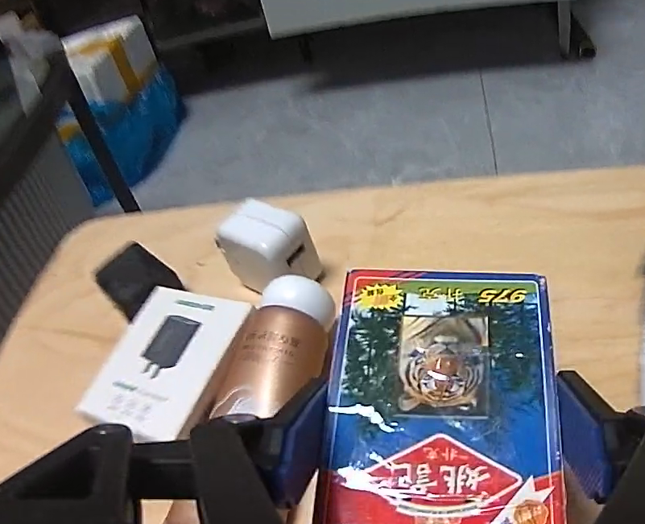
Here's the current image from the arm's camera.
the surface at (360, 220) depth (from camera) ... 330mm
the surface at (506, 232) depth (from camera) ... 293mm
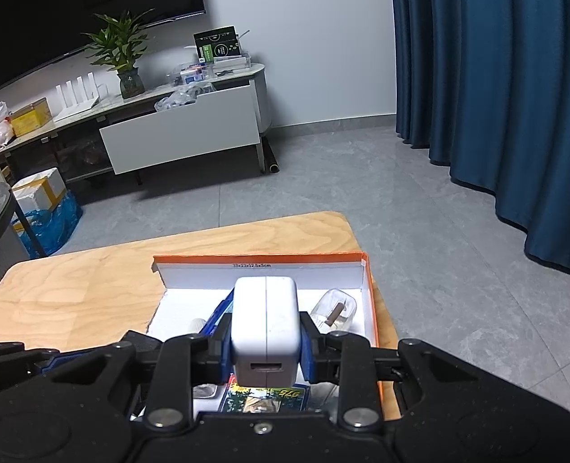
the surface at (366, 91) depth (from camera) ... 1687mm
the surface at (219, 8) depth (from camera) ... 1336mm
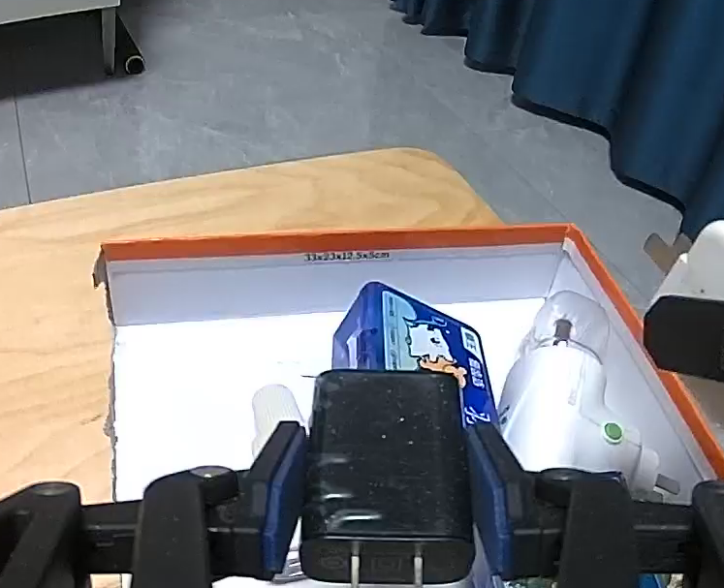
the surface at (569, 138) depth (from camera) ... 1378mm
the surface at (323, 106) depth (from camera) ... 1331mm
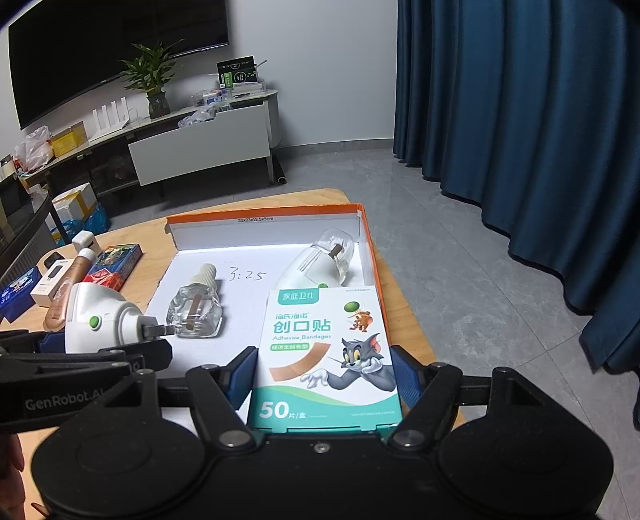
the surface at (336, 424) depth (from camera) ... 102mm
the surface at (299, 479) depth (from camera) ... 45mm
